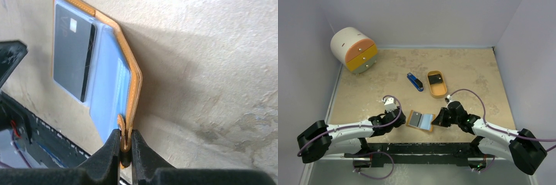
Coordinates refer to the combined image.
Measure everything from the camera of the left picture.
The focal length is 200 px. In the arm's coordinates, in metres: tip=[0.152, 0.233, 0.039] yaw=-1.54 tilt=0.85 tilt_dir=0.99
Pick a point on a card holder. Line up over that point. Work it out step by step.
Card holder: pixel (135, 87)
Going straight down, the gripper lands at: (152, 118)
Gap right in the picture ~ 0.004 m
Gap up in the picture ~ 0.036 m
Picture right, in the arm's axes = (cos(yaw), sin(yaw)) = (cos(-1.54), sin(-1.54)) = (0.031, -1.000)
Picture up, in the arm's axes = (-sin(yaw), cos(yaw)) = (1.000, 0.031)
Move = gap right * picture right + gap up * picture up = 0.004 * (0.031, -1.000) + 0.036 * (1.000, 0.031) = (0.036, -0.003) m
Target = tip + move = (0.152, 0.233) + (0.036, -0.003) = (0.188, 0.230) m
Distance to move = sqrt(0.036**2 + (-0.003)**2) = 0.036 m
Lined up already (within 0.02 m)? 0.036 >= 0.02, so no
